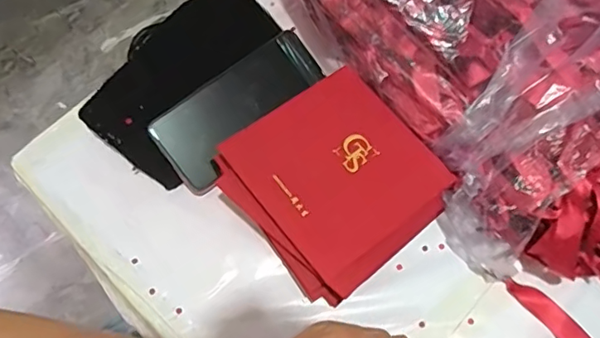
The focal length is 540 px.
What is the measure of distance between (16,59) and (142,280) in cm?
132.4

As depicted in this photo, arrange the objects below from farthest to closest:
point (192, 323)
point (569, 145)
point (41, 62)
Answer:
1. point (41, 62)
2. point (192, 323)
3. point (569, 145)

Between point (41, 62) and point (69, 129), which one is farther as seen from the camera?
point (41, 62)

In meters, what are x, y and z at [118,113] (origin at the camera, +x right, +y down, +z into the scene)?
(-0.166, -0.051, 0.491)

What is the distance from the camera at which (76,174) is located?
49.6 cm

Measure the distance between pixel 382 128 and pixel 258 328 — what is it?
0.197 m

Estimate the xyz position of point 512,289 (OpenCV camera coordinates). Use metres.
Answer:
(0.178, 0.101, 0.450)

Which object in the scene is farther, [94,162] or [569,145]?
[94,162]

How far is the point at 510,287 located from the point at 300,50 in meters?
0.284

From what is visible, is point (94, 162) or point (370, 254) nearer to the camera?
point (370, 254)

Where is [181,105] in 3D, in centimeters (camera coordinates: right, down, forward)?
(-10.6, -5.7, 48.3)

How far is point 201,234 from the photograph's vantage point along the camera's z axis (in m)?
0.476

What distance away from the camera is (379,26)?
454mm

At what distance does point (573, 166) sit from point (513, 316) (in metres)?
0.137

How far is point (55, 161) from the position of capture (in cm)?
50.0

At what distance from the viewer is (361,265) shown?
1.380ft

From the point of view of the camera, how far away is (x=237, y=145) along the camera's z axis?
0.436m

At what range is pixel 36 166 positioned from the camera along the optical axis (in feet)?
1.638

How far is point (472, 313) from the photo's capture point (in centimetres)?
44.5

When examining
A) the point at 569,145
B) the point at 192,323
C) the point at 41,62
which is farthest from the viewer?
the point at 41,62

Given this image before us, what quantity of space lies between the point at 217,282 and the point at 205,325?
0.037 metres

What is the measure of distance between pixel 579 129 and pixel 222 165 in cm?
27.2

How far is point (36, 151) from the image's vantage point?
0.505 meters
